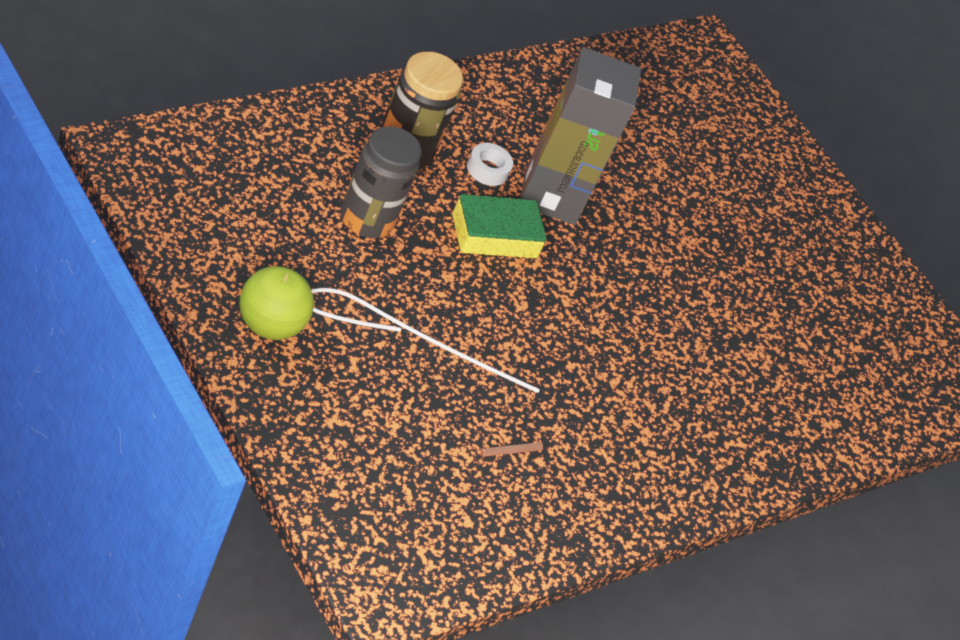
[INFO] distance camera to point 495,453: 7.1 feet
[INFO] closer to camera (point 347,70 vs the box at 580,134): The box at 580,134
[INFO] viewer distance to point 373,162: 7.4 feet
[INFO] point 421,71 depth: 7.7 feet
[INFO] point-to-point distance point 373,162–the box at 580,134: 0.8 feet
